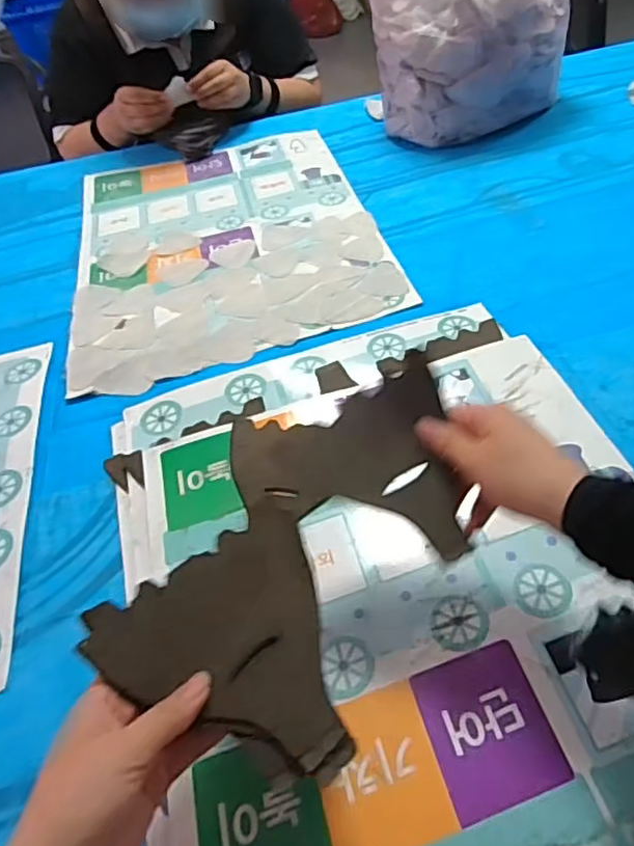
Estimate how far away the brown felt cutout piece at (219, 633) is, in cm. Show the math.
Edge pixels: (192, 556), (329, 779)
Physical size ~ 14.6 cm
Size in the image = sqrt((329 - 192)**2 + (779 - 556)**2) = 262 px
Focal length ~ 630 px
Distance from the camera = focal length * physical size / size in the image = 630 * 14.6 / 262 = 35.1 cm
